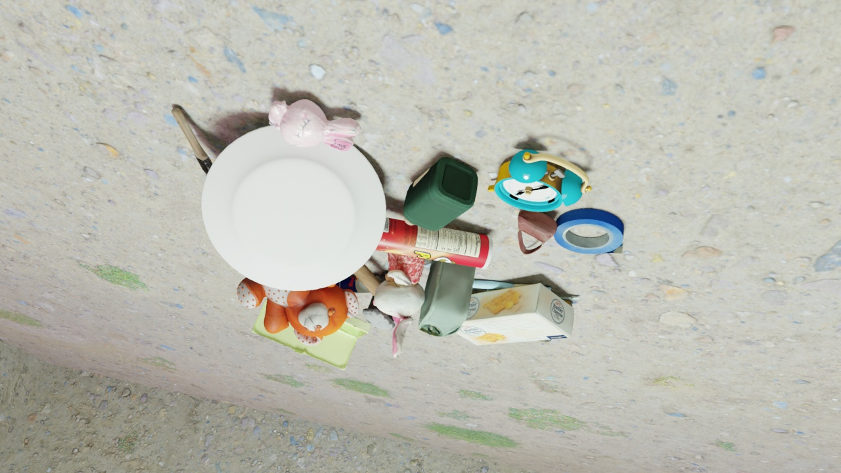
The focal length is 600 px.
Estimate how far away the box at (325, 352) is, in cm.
109.1
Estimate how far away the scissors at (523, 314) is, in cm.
113.0
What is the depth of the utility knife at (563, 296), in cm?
104.0
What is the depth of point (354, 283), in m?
1.132
